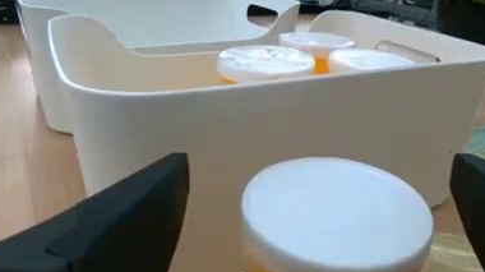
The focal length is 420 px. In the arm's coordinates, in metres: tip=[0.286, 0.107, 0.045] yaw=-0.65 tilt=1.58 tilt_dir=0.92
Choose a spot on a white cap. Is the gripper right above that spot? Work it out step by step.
White cap: pixel (337, 219)
Going straight down, the gripper lands at: (326, 174)
Gap right in the picture ≈ 0.000 m
Gap up in the picture ≈ -0.019 m
Picture right, in the arm's axes = (cos(yaw), sin(yaw)) = (cos(-0.65), sin(-0.65)) = (0.796, -0.605)
Picture up, in the arm's axes = (-sin(yaw), cos(yaw)) = (0.605, 0.796)
Move = gap right × picture right + gap up × picture up = 0.000 × (0.796, -0.605) + (-0.019) × (0.605, 0.796) = (-0.011, -0.015) m
New position = tip + move = (0.286, 0.107) + (-0.011, -0.015) = (0.275, 0.092) m
Length of the move = √((-0.011)² + (-0.015)²) = 0.019 m
Lined up (within 0.02 m)? 0.019 < 0.02, so yes
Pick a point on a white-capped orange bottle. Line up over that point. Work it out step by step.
White-capped orange bottle: pixel (318, 44)
Going straight down, the gripper lands at: (326, 174)
Gap right in the picture ≈ 0.006 m
Gap up in the picture ≈ 0.135 m
Picture right, in the arm's axes = (cos(yaw), sin(yaw)) = (cos(-0.65), sin(-0.65)) = (0.796, -0.605)
Picture up, in the arm's axes = (-sin(yaw), cos(yaw)) = (0.605, 0.796)
Move = gap right × picture right + gap up × picture up = 0.006 × (0.796, -0.605) + 0.135 × (0.605, 0.796) = (0.086, 0.104) m
New position = tip + move = (0.286, 0.107) + (0.086, 0.104) = (0.372, 0.211) m
Length of the move = √(0.086² + 0.104²) = 0.135 m
Lined up already (within 0.02 m)? 0.135 ≥ 0.02, so no
